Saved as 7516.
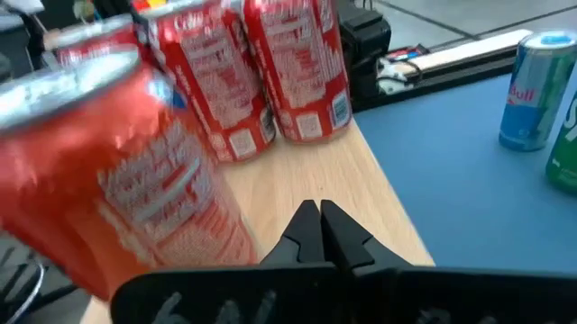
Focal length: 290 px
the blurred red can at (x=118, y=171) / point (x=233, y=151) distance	15.7 cm
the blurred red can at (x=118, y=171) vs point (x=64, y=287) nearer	The blurred red can at (x=118, y=171)
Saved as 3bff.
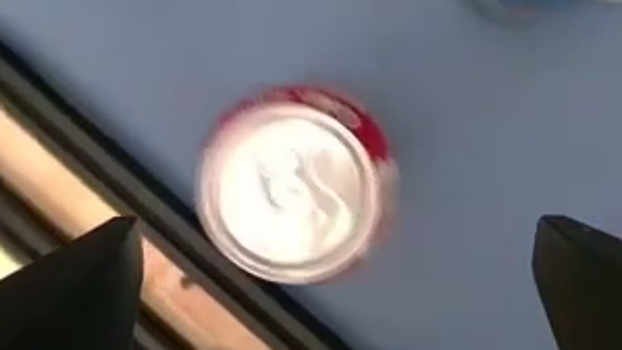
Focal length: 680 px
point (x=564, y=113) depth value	31.6 cm
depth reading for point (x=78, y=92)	33.2 cm
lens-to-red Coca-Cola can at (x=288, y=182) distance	21.5 cm
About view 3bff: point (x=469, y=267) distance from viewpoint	33.0 cm
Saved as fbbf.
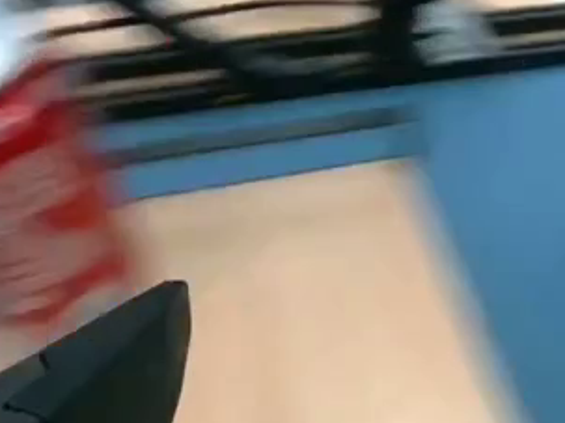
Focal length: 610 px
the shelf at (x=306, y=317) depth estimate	24.8 cm
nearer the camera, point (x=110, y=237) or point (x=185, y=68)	Point (x=110, y=237)
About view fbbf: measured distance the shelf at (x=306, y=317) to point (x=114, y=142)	32.8 cm
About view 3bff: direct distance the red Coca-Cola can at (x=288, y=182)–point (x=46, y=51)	18.3 cm
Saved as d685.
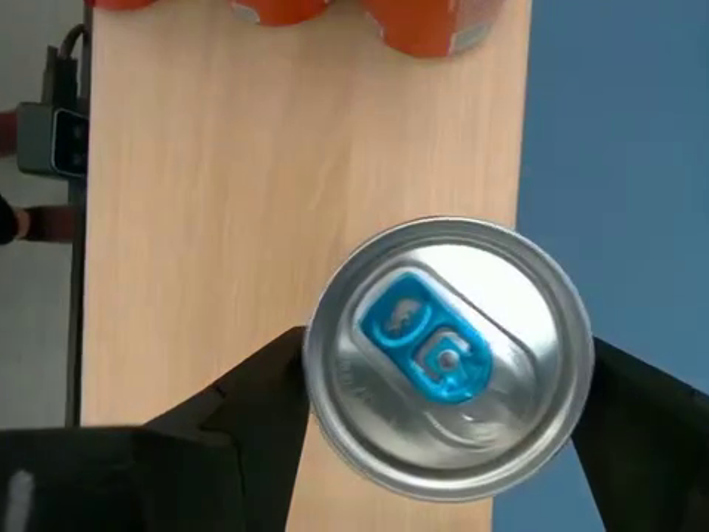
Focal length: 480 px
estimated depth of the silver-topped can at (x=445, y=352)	8.2 cm
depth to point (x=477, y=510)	21.2 cm
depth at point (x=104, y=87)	22.2 cm
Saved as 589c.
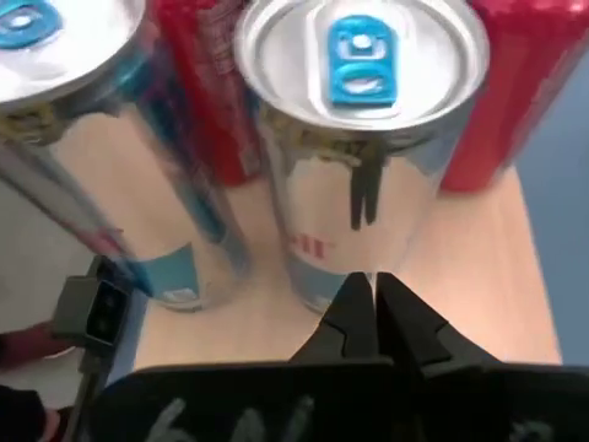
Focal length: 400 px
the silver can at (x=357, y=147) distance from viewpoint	7.4 cm
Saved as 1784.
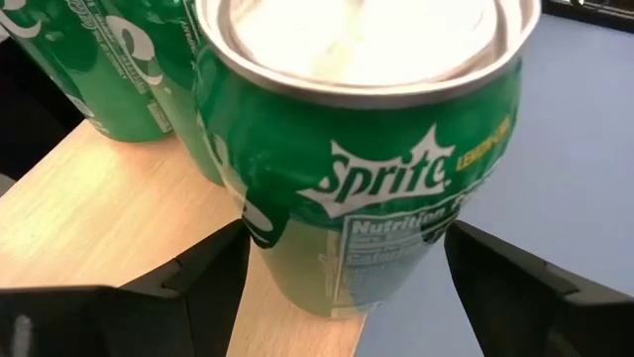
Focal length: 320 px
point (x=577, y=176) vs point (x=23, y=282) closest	Point (x=23, y=282)
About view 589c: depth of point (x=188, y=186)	12.4 cm
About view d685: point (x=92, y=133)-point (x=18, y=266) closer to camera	Point (x=92, y=133)
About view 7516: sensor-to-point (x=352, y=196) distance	18.8 cm
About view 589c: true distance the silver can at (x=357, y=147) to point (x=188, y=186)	6.7 cm
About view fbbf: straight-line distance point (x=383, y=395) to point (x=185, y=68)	39.5 cm
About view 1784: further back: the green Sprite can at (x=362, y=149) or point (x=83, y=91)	Point (x=83, y=91)
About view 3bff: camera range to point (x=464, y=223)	32.7 cm
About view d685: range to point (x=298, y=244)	21.8 cm
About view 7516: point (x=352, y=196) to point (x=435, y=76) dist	48.7 cm
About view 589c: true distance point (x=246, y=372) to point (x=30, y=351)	136.7 cm
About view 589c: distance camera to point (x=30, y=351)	115.3 cm
